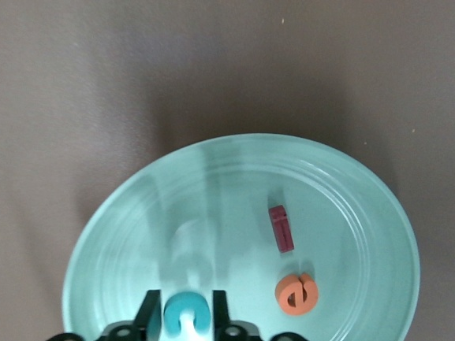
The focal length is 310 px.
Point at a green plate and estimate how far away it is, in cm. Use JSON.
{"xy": [185, 226], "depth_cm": 17.1}
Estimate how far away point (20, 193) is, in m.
0.17
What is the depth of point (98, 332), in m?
0.18
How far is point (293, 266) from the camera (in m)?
0.18
